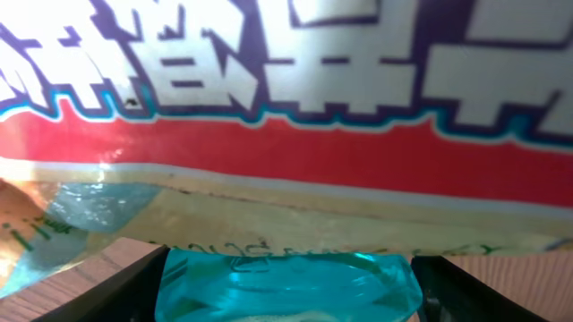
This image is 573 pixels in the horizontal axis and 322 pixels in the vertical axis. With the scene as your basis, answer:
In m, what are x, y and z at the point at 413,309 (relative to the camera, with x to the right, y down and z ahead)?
(0.034, 0.041, 0.080)

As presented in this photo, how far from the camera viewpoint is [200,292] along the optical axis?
0.08 meters

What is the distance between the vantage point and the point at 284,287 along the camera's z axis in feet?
0.25

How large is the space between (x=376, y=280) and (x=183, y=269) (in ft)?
0.17

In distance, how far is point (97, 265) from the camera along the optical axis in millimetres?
111

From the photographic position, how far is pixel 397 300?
0.256ft

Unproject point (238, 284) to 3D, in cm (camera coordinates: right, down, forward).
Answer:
(-1.3, 3.2, 7.6)

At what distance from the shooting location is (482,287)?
0.214 ft

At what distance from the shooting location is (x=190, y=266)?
0.08 meters

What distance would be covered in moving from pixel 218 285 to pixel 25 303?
10.9 cm

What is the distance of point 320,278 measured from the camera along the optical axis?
7.7 cm

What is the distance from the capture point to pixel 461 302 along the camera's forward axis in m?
0.06

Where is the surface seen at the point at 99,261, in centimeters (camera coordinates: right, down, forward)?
(-7.2, 3.8, 11.0)

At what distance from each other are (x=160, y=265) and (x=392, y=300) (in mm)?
67

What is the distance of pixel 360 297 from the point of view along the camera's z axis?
76mm
